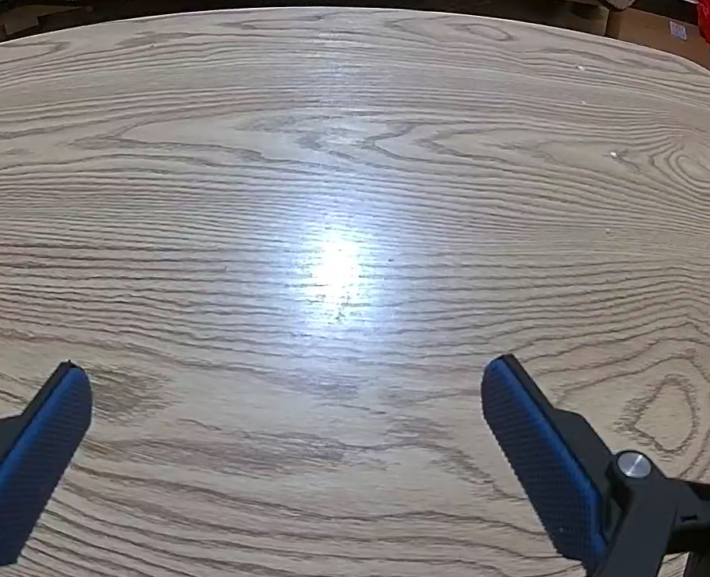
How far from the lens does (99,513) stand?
0.160 m

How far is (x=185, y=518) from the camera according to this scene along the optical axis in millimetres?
164

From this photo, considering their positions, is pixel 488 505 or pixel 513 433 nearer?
pixel 513 433

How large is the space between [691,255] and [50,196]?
1.312 ft

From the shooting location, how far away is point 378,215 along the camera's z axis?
25.5 cm

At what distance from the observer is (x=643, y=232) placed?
0.848 feet

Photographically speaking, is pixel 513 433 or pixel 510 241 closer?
pixel 513 433

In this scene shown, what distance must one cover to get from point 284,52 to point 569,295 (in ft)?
0.910

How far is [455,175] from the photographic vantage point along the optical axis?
0.905ft

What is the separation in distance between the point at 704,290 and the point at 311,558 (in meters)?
0.252

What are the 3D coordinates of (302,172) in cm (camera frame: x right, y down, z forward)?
(-2.9, -6.6, 27.1)

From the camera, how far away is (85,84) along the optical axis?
32.4cm

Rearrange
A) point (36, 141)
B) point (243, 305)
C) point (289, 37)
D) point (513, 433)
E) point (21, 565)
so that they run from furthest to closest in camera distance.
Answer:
1. point (289, 37)
2. point (36, 141)
3. point (243, 305)
4. point (21, 565)
5. point (513, 433)

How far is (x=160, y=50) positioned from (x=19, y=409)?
12.38 inches

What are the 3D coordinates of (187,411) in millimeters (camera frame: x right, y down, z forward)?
(-68, 52, 189)

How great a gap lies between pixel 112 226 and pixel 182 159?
63 mm

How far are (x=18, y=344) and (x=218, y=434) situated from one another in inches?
4.47

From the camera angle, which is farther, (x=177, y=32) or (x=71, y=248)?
(x=177, y=32)

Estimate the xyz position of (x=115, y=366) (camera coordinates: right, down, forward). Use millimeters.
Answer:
(-105, 37, 197)

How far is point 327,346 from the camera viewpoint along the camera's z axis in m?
0.211

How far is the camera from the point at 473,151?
0.289m

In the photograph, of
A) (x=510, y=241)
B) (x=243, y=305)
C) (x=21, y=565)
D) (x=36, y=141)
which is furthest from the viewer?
(x=36, y=141)

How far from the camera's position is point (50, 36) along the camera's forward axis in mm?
379
